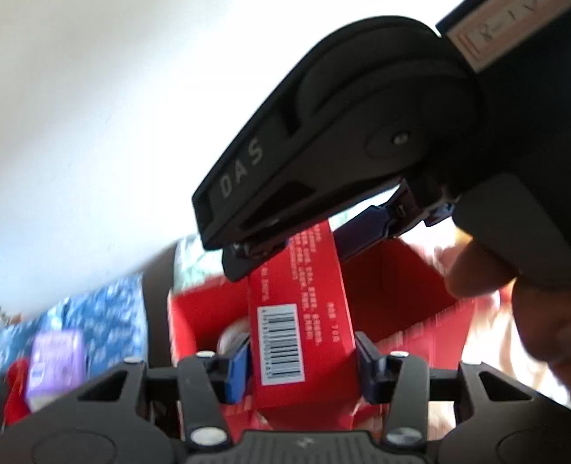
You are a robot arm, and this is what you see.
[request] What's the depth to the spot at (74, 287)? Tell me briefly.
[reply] 28.4 inches.
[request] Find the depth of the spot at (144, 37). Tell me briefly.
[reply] The depth is 21.5 inches.
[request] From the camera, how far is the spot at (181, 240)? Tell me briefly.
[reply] 29.4 inches from the camera.
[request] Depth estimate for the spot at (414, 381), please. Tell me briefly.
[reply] 3.1 inches, roughly.
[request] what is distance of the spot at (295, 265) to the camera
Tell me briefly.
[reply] Its depth is about 5.8 inches.
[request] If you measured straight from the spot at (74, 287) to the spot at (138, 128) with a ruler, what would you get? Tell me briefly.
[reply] Approximately 16.9 inches.
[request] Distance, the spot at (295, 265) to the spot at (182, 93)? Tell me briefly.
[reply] Just about 24.0 inches.
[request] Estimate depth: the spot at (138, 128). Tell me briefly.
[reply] It's 24.8 inches away.
